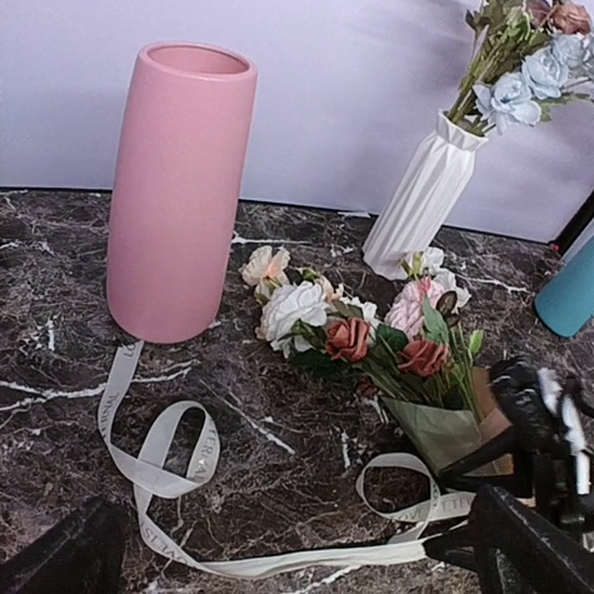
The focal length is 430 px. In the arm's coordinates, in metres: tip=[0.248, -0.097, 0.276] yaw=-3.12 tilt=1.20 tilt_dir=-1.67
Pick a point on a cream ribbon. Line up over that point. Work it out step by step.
Cream ribbon: pixel (150, 480)
Spot straight below the gripper: (197, 592)
Gap right in the picture: about -0.047 m
Gap up in the picture: about 0.085 m
Picture right, in the arm's axes = (cos(yaw), sin(yaw)) = (cos(-3.12), sin(-3.12)) = (-1.000, -0.022)
Picture up, in the arm's axes = (-sin(yaw), cos(yaw)) = (0.022, -1.000)
Move = gap right * picture right + gap up * picture up = -0.047 * (-1.000, -0.022) + 0.085 * (0.022, -1.000) = (0.049, -0.084) m
New position = tip + move = (0.248, -0.097) + (0.049, -0.084) = (0.297, -0.181) m
Length of the move = sqrt(0.049^2 + (-0.084)^2) = 0.097 m
Already lined up (within 0.02 m)? 0.097 >= 0.02, so no
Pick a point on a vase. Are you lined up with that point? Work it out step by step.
Vase: pixel (186, 125)
Spot straight below the gripper: (197, 592)
Gap right in the picture: about -0.063 m
Gap up in the picture: about 0.239 m
Picture right, in the arm's axes = (cos(yaw), sin(yaw)) = (cos(-3.12), sin(-3.12)) = (-1.000, -0.022)
Picture up, in the arm's axes = (-sin(yaw), cos(yaw)) = (0.022, -1.000)
Move = gap right * picture right + gap up * picture up = -0.063 * (-1.000, -0.022) + 0.239 * (0.022, -1.000) = (0.068, -0.238) m
New position = tip + move = (0.248, -0.097) + (0.068, -0.238) = (0.316, -0.335) m
Length of the move = sqrt(0.068^2 + (-0.238)^2) = 0.248 m
Lined up (within 0.02 m)? 0.248 >= 0.02, so no
